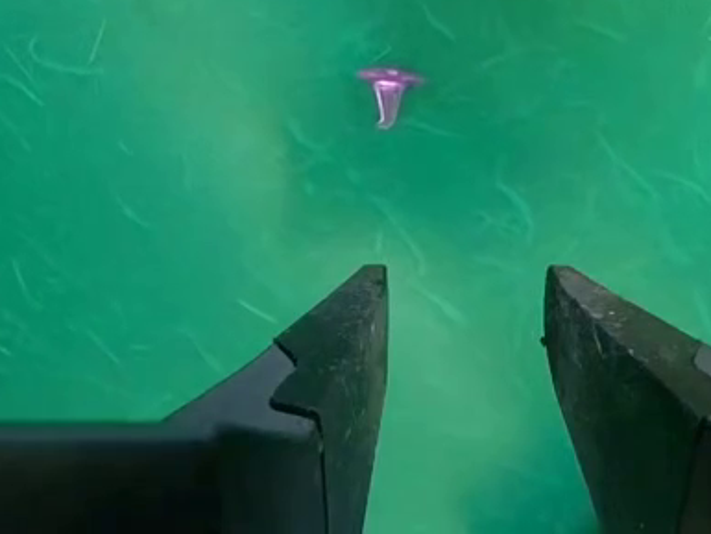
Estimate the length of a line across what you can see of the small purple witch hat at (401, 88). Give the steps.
Actual size ~ 1.8 cm
Edges: (375, 99), (420, 81)
Size in the image = sqrt((420 - 375)**2 + (99 - 81)**2) = 48 px
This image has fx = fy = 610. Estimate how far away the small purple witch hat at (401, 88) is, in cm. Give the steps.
Depth = focal length * actual size / size in the image = 610 * 1.8 / 48 = 22.9 cm
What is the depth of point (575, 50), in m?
0.22
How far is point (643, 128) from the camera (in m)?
0.23
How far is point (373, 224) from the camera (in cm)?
23.1
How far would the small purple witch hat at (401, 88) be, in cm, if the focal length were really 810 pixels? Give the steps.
Depth = focal length * actual size / size in the image = 810 * 1.8 / 48 = 30.4 cm
